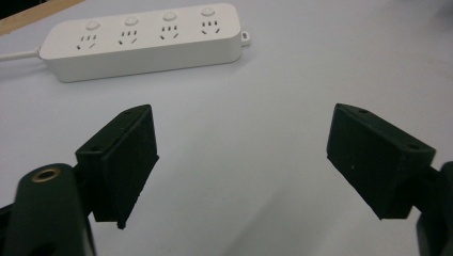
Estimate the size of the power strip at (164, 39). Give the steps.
Physical size ≈ 20.0 cm
Edges: (38, 54), (240, 31)
Size in the image = √((240 − 38)² + (54 − 31)²) = 203 px
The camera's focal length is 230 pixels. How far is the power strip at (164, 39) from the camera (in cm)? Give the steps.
Depth = focal length × physical size / size in the image = 230 × 20.0 / 203 = 22.7 cm
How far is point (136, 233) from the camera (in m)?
0.160
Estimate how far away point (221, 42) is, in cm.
23.1
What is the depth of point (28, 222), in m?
0.053
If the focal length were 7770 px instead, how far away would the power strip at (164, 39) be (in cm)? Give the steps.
Depth = focal length × physical size / size in the image = 7770 × 20.0 / 203 = 765.5 cm
